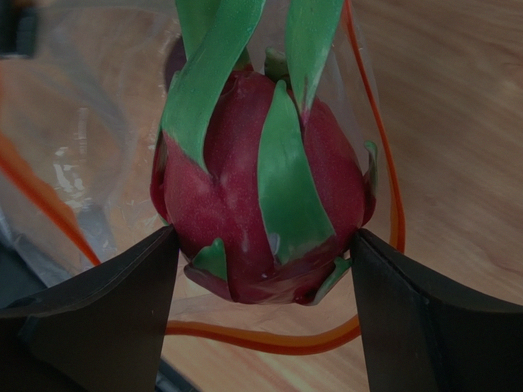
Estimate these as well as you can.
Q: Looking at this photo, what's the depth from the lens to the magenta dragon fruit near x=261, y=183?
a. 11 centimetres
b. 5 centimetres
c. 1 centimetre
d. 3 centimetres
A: a.
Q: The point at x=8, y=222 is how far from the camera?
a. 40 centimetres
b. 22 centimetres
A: a.
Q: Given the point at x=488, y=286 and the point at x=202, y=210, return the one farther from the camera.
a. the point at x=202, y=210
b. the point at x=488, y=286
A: b.
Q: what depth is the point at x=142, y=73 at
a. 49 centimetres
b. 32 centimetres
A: b.
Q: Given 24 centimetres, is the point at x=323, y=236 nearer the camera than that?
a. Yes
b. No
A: a.
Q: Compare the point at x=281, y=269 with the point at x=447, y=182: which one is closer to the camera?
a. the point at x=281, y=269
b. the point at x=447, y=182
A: a.
